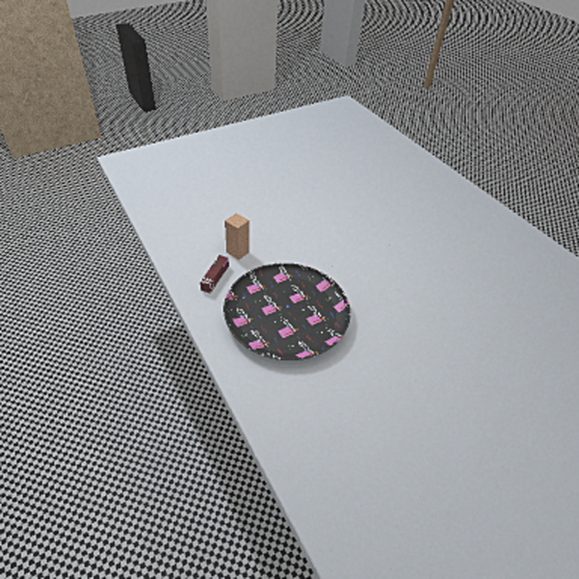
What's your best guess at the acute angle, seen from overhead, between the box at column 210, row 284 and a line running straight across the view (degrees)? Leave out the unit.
69
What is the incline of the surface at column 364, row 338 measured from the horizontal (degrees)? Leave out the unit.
0
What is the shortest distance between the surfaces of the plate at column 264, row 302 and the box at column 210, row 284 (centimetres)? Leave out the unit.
4.3
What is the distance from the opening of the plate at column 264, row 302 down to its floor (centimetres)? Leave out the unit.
1.8
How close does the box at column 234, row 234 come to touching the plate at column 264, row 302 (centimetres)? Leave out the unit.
6.4
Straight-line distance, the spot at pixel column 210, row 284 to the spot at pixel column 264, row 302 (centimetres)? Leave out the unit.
12.8
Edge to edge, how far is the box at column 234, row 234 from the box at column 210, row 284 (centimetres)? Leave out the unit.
3.0
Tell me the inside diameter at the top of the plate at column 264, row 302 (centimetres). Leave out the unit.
26.5
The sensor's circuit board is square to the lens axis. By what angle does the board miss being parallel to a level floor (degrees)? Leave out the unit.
43
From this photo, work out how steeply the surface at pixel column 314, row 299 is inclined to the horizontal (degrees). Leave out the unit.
0
